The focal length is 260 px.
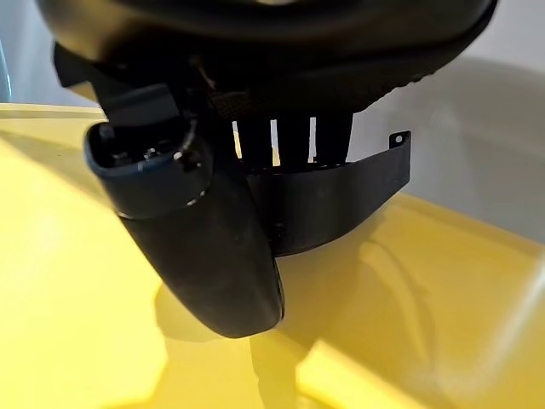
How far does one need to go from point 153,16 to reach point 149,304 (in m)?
0.11

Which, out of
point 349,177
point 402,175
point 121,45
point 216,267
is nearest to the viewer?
point 121,45

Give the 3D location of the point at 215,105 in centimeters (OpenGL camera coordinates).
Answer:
(-1.4, 2.6, -6.3)

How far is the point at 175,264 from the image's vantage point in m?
0.07

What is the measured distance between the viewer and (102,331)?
0.10 meters

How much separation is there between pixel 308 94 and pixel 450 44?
28 mm

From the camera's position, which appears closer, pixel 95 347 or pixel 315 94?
pixel 315 94

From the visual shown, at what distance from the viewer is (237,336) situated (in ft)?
0.28

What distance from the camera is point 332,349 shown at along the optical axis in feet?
0.37

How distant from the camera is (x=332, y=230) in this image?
92 millimetres

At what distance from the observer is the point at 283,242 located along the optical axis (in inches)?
3.27

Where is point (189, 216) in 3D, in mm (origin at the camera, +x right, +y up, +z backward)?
(-19, -1, -60)

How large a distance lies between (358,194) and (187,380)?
3.72 inches

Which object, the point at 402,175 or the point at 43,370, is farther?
the point at 402,175

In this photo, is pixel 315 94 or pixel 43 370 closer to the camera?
pixel 315 94

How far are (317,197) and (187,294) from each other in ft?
0.17

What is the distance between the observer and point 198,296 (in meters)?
0.07

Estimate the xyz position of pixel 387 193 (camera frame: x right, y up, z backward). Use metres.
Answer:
(0.057, 0.010, -0.126)

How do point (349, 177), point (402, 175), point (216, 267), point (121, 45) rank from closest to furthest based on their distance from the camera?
point (121, 45) → point (216, 267) → point (349, 177) → point (402, 175)

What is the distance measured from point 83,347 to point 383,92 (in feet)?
0.42

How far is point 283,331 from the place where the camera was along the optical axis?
0.12m

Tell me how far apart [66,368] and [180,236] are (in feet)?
0.24

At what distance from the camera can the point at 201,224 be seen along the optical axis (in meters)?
0.06
